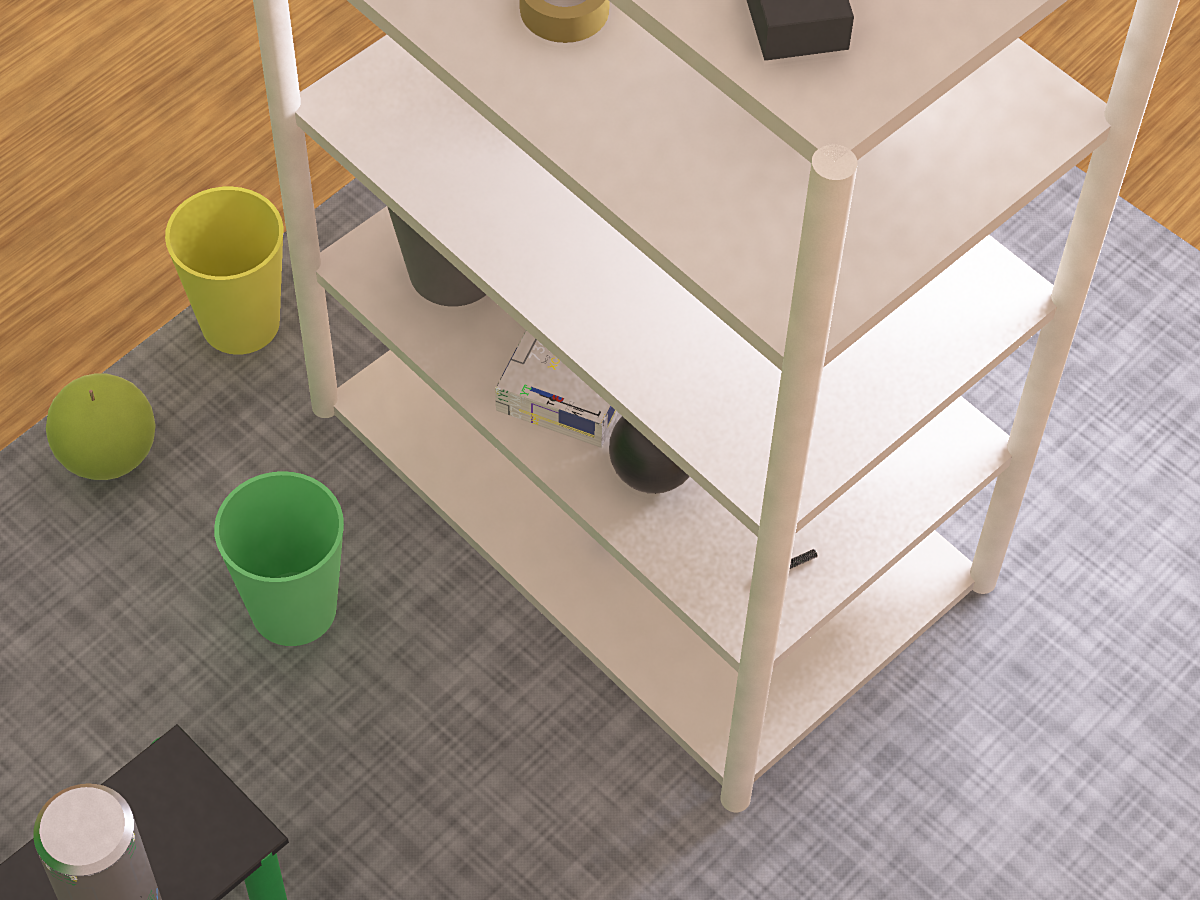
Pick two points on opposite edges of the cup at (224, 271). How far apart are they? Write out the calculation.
Actual span ≈ 12.4 cm
Edges: (224, 187), (224, 352)
Span in the image = 352 - 187 = 165 px
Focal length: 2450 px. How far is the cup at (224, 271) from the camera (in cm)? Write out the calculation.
Depth = focal length · actual span / span in the image = 2450 · 12.4 / 165 = 184.1 cm
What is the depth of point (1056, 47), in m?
2.790
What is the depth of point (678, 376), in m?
1.398
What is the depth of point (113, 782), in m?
1.460
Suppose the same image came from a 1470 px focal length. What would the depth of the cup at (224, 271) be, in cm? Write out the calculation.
Depth = focal length · actual span / span in the image = 1470 · 12.4 / 165 = 110.5 cm
